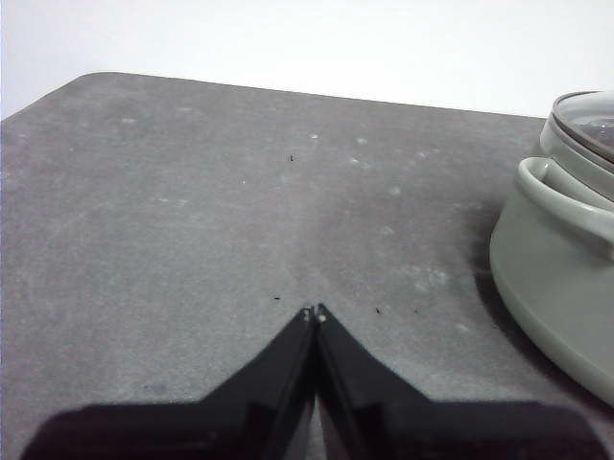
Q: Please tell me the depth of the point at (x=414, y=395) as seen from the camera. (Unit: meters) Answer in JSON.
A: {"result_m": 0.081}
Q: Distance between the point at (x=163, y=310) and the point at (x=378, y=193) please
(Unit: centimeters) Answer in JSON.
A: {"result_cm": 26.1}
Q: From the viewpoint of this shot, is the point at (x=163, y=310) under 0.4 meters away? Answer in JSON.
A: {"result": true}
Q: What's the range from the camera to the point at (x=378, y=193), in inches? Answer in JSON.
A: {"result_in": 18.4}
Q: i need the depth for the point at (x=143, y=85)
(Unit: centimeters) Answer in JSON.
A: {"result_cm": 68.7}
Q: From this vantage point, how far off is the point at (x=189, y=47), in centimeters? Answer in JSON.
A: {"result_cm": 70.3}
